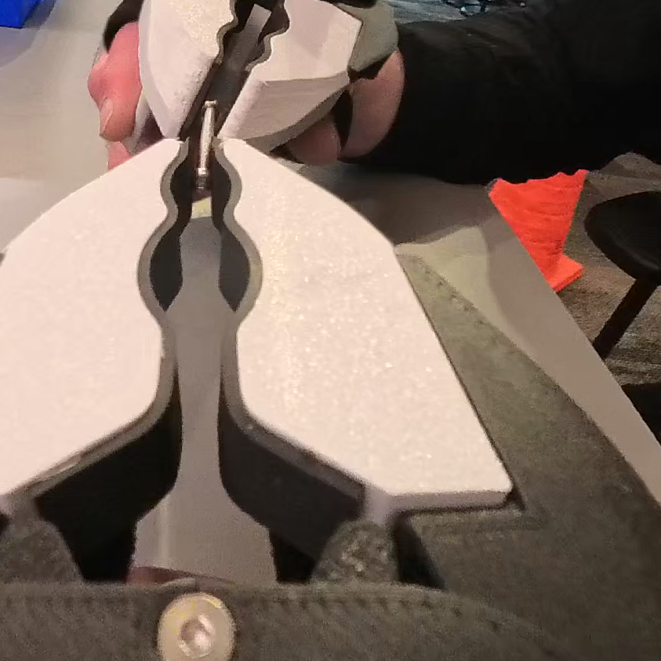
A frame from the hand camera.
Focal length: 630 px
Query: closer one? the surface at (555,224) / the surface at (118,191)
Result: The surface at (118,191).
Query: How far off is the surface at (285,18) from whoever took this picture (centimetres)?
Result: 17.7 centimetres.
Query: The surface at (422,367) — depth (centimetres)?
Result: 8.3 centimetres.
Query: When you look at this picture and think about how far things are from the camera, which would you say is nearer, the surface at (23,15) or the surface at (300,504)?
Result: The surface at (300,504).
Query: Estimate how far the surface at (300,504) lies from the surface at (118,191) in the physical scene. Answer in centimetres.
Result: 5.8 centimetres.
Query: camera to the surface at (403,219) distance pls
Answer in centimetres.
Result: 36.6 centimetres.
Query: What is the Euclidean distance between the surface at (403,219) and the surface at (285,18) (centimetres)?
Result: 19.8 centimetres.
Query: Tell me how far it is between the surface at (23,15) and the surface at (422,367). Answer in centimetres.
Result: 48.0 centimetres.
